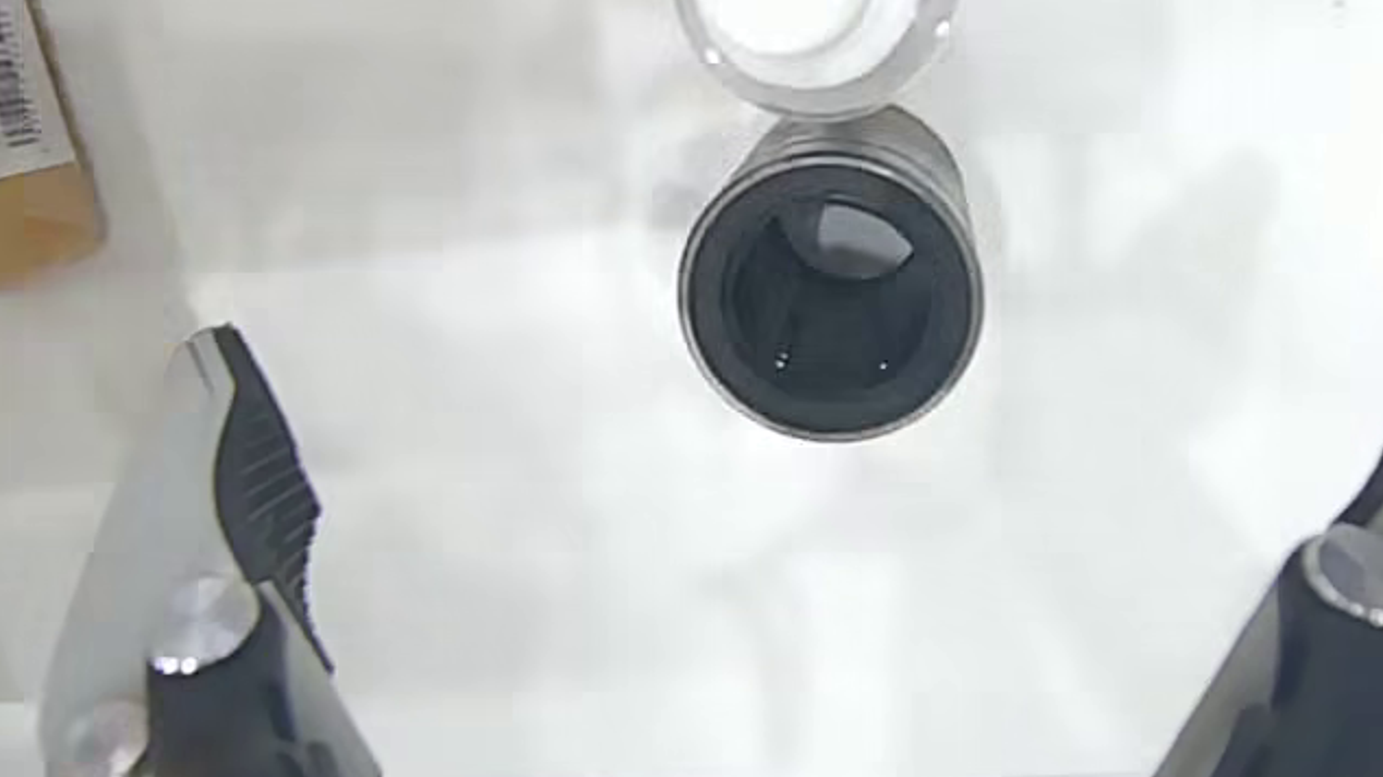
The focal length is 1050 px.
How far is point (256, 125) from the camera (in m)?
0.250
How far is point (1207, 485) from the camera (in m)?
0.249
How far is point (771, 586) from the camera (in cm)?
27.0
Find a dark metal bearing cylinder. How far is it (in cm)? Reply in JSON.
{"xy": [827, 280], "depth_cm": 24.4}
